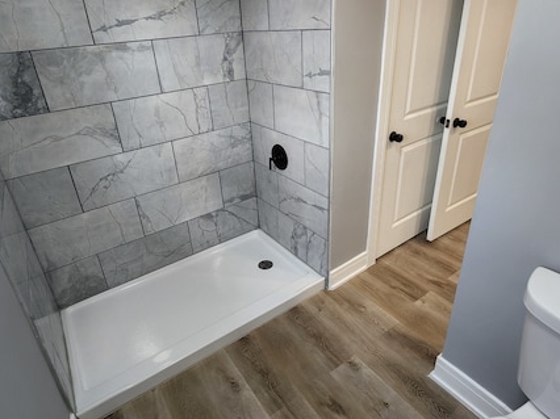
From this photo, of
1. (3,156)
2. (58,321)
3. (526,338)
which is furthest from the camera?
(58,321)

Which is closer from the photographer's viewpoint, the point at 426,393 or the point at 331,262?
the point at 426,393

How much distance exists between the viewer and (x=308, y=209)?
6.69ft

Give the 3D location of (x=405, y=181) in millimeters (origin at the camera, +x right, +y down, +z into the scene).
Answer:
(770, -183, 2220)

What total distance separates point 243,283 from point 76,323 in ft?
3.07

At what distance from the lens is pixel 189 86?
6.20 feet

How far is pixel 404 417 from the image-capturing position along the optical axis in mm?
1519

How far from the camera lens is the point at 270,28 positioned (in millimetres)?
1738

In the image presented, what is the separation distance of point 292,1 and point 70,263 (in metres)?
1.76

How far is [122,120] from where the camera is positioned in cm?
175

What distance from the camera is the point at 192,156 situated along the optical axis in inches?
81.6

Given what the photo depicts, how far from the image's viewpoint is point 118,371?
1664 mm

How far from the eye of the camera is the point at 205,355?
5.81 ft

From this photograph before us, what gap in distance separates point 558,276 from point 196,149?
1.73m

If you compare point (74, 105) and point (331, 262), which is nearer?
point (74, 105)

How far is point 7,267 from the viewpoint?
1.08 metres

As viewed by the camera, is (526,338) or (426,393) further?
(426,393)

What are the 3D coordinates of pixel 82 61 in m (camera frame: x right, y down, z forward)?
(-0.93, -0.70, 1.54)

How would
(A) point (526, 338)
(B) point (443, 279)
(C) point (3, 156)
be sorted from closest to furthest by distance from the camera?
(A) point (526, 338) < (C) point (3, 156) < (B) point (443, 279)

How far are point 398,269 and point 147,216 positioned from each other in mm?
1575

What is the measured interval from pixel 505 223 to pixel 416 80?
1050 millimetres

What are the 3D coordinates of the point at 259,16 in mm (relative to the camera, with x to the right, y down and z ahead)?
(-112, -1028, 1777)

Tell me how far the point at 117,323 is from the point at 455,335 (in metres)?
1.64
